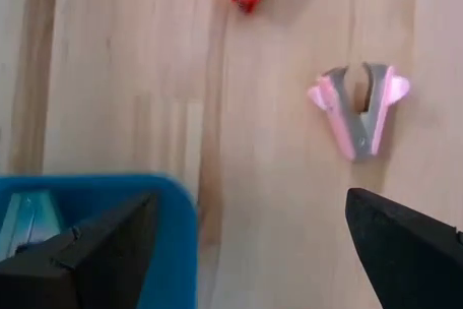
Question: If the metal staple remover at pixel column 25, row 224 were pushed to the right in the image, would it end up nearer the photo's centre? Format: JSON
Answer: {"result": "yes"}

Question: Sweeping a ruler's edge bottom-to-top across the picture, which object does it meet first, the pink staple remover at pixel column 361, row 138 or the metal staple remover at pixel column 25, row 224? Format: JSON
Answer: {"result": "the metal staple remover"}

Question: Gripper shoves the pink staple remover at pixel column 361, row 138 sideways, camera view: which way does it go, left or right? Format: JSON
Answer: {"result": "right"}

Question: Would moving the metal staple remover at pixel column 25, row 224 leftward in the camera view bring it horizontally closer to the pink staple remover at pixel column 361, row 138? Format: JSON
Answer: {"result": "no"}

Question: Pulling a blind down over this picture from the top, which disappears first: the metal staple remover at pixel column 25, row 224 or the pink staple remover at pixel column 361, row 138? Format: JSON
Answer: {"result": "the pink staple remover"}

